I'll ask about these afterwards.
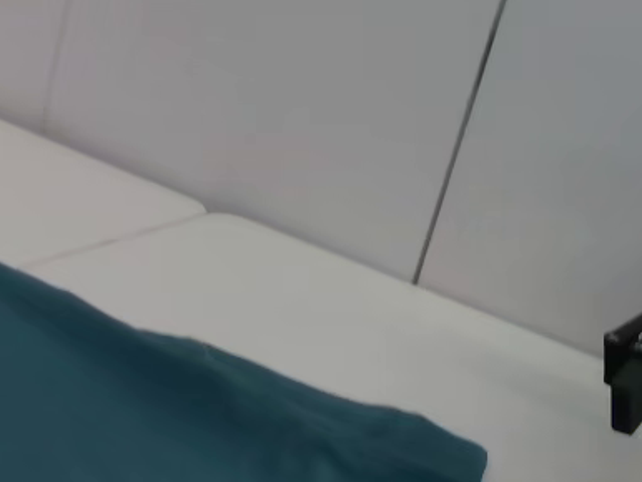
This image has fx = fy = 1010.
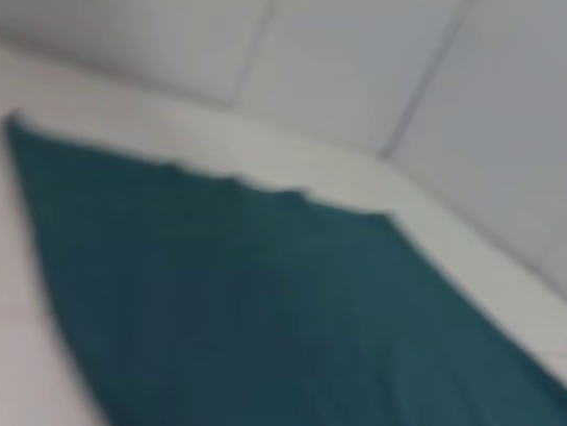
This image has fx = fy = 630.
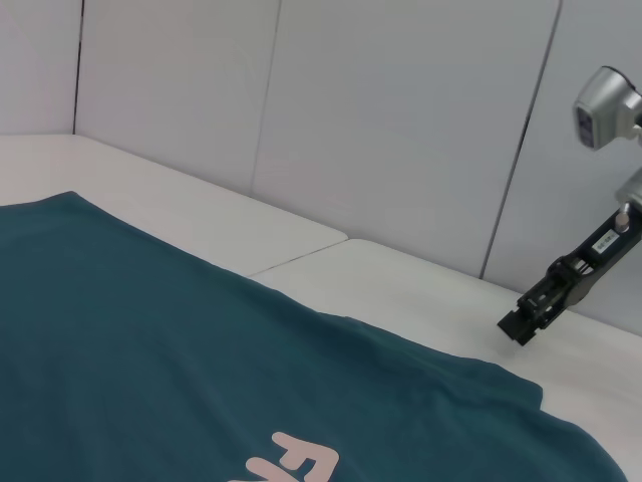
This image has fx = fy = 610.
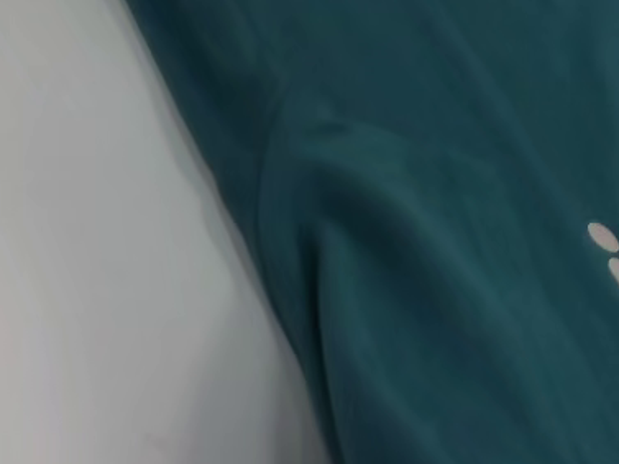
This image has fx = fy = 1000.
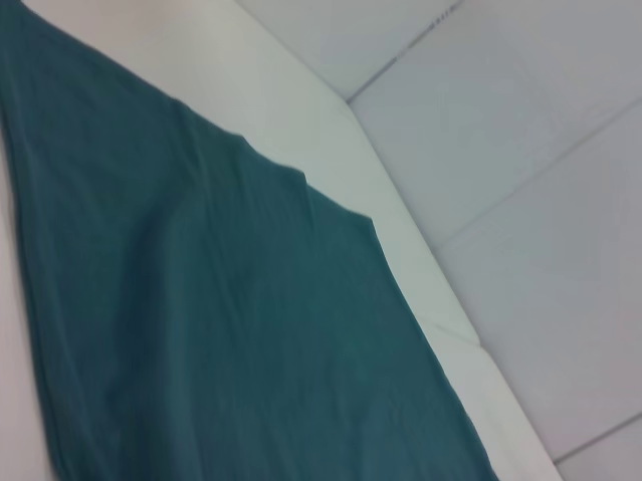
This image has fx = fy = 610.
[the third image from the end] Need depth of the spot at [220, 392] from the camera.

43.6cm

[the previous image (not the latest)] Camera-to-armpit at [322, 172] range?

30.4cm

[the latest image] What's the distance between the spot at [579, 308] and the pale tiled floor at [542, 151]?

26.8cm

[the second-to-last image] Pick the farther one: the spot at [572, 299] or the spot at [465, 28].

the spot at [465, 28]

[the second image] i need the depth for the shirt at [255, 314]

49.2cm

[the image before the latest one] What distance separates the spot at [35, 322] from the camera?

23.4cm

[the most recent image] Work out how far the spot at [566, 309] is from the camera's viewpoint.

92.1cm

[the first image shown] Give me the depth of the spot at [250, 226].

86.4cm

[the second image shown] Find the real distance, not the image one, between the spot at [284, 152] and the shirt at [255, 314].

47.3cm

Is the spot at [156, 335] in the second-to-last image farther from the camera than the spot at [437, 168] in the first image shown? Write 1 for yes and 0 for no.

0

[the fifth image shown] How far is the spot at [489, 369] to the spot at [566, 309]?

14.6cm

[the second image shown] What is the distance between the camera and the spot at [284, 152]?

93.3cm

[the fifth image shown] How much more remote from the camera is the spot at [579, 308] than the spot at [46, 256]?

59.5cm

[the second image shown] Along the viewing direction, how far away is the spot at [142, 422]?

34.2cm

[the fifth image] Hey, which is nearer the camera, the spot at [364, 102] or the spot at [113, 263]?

the spot at [113, 263]

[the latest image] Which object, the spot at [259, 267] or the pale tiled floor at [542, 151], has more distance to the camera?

the pale tiled floor at [542, 151]

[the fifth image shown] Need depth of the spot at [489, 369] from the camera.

90.2cm

